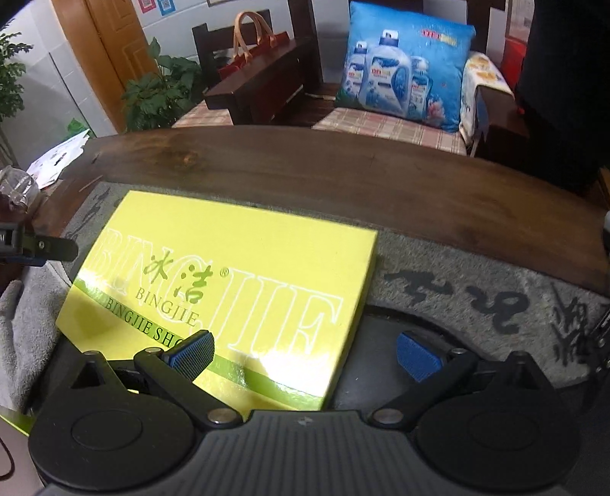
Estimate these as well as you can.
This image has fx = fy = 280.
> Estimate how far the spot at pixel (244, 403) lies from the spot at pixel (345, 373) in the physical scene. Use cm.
7.6
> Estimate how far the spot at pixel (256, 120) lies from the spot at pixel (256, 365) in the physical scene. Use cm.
71.5
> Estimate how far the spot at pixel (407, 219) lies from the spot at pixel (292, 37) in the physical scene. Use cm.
104.0
